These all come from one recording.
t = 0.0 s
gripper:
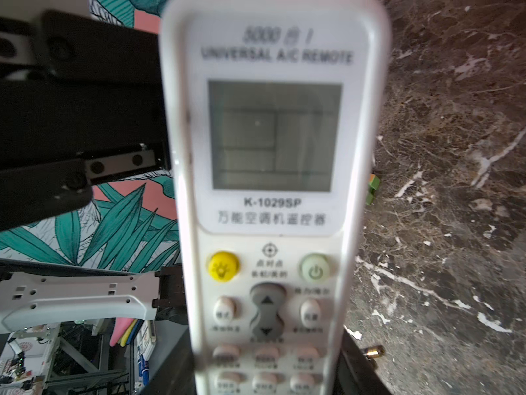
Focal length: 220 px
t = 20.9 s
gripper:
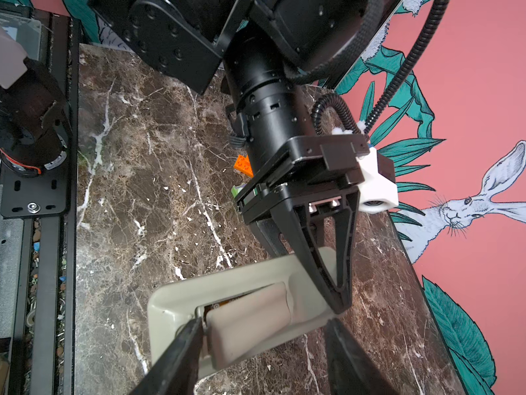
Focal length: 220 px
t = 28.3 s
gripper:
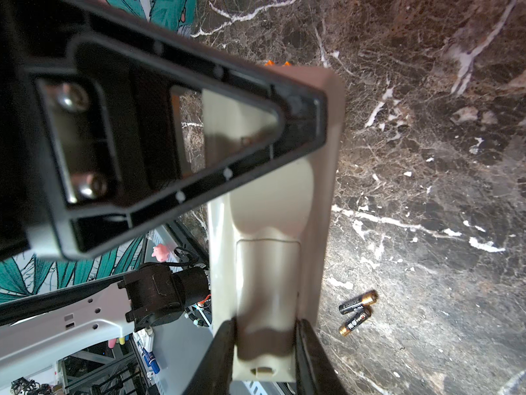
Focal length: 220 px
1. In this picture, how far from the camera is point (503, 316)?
17.3 centimeters
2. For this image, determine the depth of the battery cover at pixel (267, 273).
8.0 centimeters
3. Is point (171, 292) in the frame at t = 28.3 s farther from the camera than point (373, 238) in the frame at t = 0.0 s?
yep
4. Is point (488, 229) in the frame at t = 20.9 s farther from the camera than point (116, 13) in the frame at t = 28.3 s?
yep
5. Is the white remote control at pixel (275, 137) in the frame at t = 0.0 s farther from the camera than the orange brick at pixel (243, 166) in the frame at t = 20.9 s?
nope
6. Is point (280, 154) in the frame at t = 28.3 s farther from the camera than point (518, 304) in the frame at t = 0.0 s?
nope
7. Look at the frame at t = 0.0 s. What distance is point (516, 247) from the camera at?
19.5 centimeters
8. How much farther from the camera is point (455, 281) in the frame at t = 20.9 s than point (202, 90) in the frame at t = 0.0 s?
49.1 centimeters
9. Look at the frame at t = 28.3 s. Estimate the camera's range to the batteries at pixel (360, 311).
24.2 centimeters
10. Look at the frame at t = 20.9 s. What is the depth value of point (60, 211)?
32.6 centimeters
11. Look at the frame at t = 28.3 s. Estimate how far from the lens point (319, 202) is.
7.9 centimeters
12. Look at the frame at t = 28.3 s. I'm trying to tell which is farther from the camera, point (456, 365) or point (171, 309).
point (171, 309)
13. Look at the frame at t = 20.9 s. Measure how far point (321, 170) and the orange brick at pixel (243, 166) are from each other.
36.7 centimeters
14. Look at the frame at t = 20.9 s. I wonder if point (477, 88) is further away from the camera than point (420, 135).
nope
